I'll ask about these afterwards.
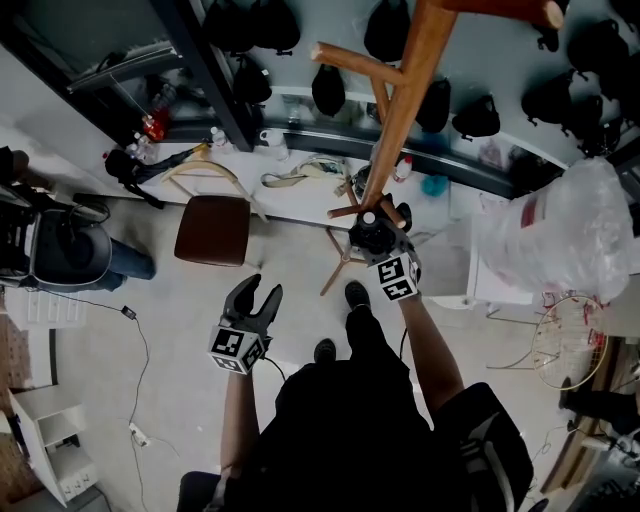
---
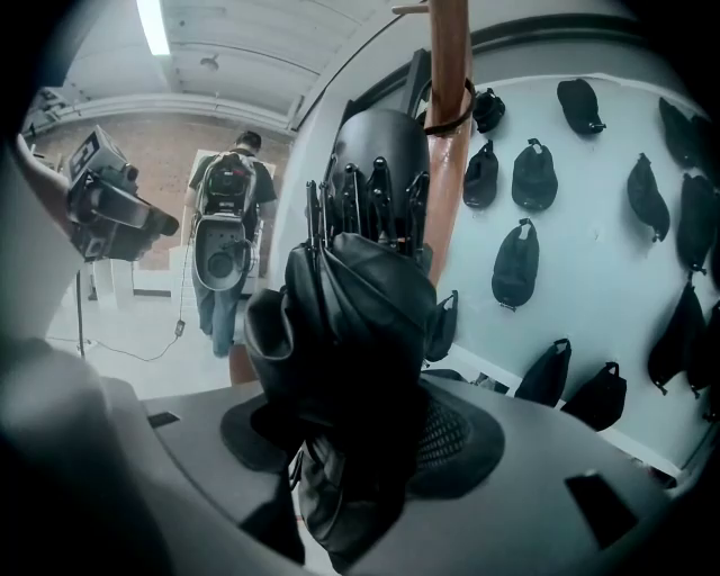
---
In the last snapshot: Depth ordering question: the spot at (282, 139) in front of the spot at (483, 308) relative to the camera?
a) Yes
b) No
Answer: b) No
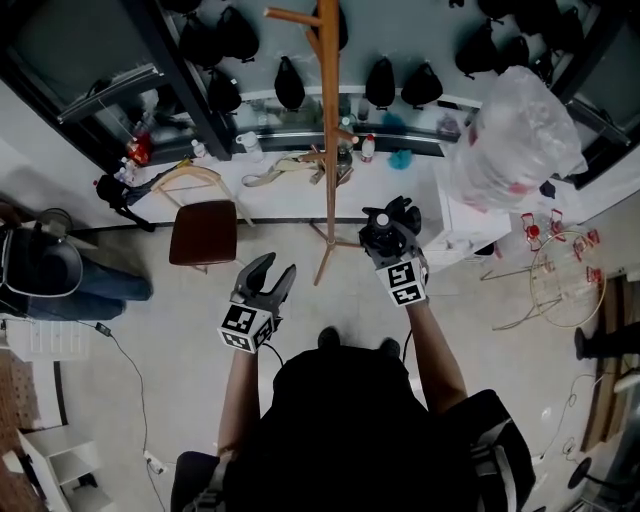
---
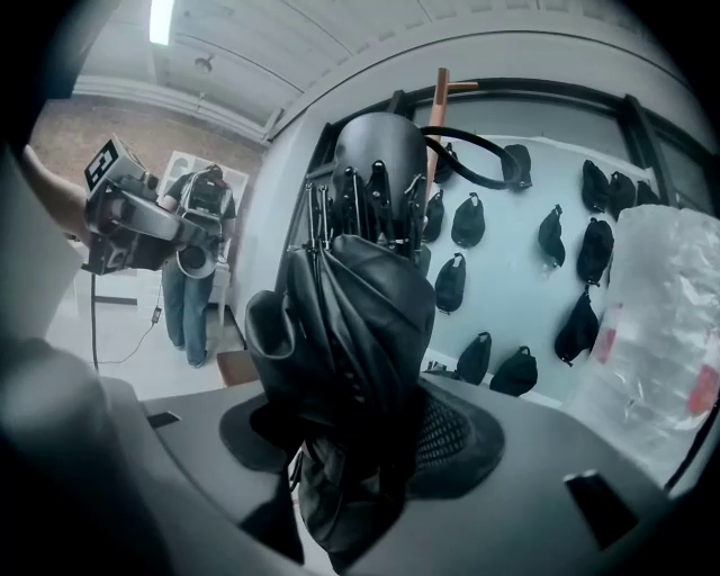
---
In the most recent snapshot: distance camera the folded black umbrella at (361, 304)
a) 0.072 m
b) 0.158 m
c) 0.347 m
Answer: a) 0.072 m
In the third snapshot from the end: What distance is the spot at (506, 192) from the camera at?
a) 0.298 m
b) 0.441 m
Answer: b) 0.441 m
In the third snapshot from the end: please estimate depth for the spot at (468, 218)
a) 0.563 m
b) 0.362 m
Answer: a) 0.563 m
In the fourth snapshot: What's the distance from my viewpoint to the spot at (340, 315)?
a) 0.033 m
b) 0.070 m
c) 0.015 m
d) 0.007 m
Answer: b) 0.070 m
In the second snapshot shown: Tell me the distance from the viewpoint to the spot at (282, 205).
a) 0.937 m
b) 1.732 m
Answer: b) 1.732 m
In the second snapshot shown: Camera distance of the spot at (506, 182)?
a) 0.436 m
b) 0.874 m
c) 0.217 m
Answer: a) 0.436 m
